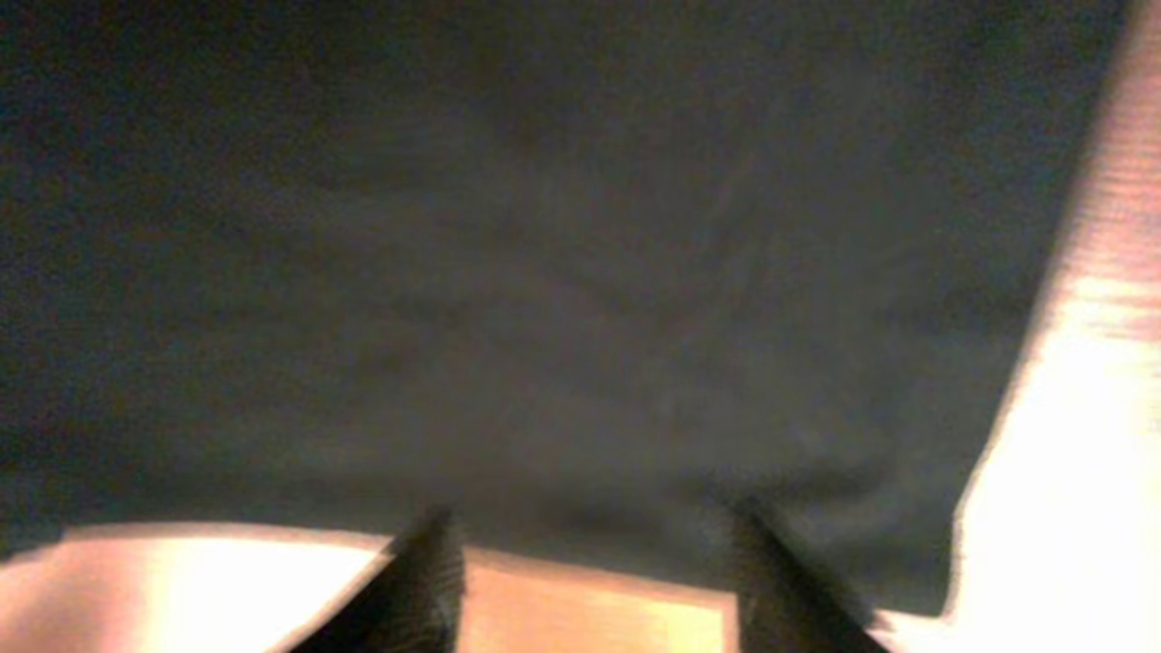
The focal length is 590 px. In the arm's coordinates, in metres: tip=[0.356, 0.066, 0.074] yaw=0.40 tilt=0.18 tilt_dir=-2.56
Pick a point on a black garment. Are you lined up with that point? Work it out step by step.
Black garment: at (566, 265)
Spot straight below the gripper: (630, 313)
Gap right in the image: about -0.018 m
Gap up in the image: about 0.013 m
Image right, in the arm's axes = (cos(yaw), sin(yaw)) = (cos(0.40), sin(0.40)) = (0.921, 0.389)
Image up, in the arm's axes = (-sin(yaw), cos(yaw)) = (-0.389, 0.921)
Move = gap right * image right + gap up * image up = -0.018 * (0.921, 0.389) + 0.013 * (-0.389, 0.921) = (-0.022, 0.005) m
Target = tip + move = (0.356, 0.066) + (-0.022, 0.005) = (0.334, 0.071) m
Distance to move = sqrt((-0.022)^2 + 0.005^2) = 0.023 m
Lined up (within 0.02 m)? 0.023 >= 0.02, so no
